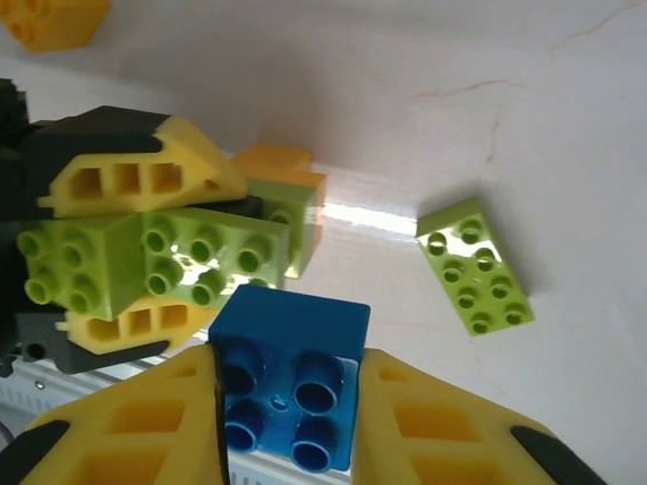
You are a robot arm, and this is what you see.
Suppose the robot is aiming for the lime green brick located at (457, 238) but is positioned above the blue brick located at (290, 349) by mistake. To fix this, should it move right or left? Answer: right
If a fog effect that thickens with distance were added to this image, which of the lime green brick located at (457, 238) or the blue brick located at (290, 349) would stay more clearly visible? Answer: the blue brick
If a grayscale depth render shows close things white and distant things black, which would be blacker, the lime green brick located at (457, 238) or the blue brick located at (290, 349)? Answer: the lime green brick
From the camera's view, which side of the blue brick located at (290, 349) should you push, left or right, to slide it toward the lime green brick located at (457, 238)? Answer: left
